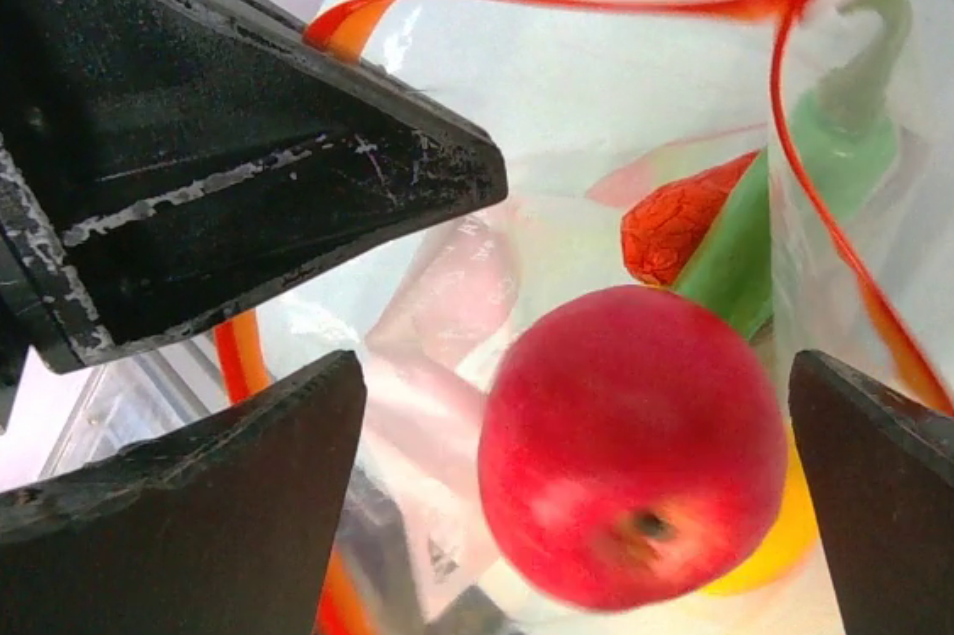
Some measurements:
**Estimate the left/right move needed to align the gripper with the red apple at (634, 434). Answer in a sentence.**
Lining my fingers up with the red apple at (634, 434) takes a sideways move of 12 millimetres right.

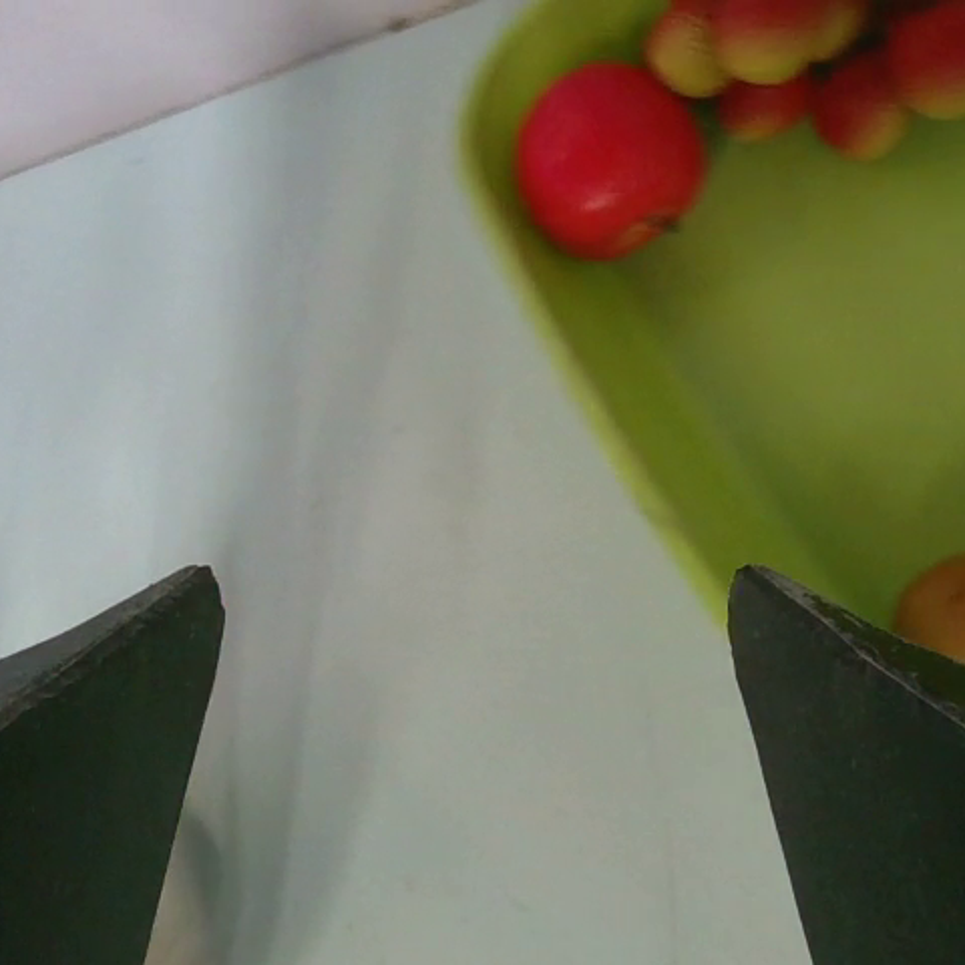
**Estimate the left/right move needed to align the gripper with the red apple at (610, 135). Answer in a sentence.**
Lining my fingers up with the red apple at (610, 135) takes a sideways move of 51 millimetres right.

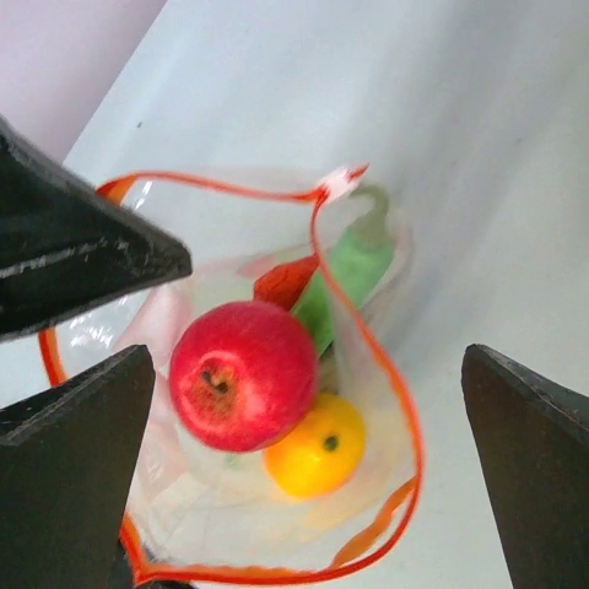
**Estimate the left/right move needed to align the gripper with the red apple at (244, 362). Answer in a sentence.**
Lining my fingers up with the red apple at (244, 362) takes a sideways move of 29 millimetres left.

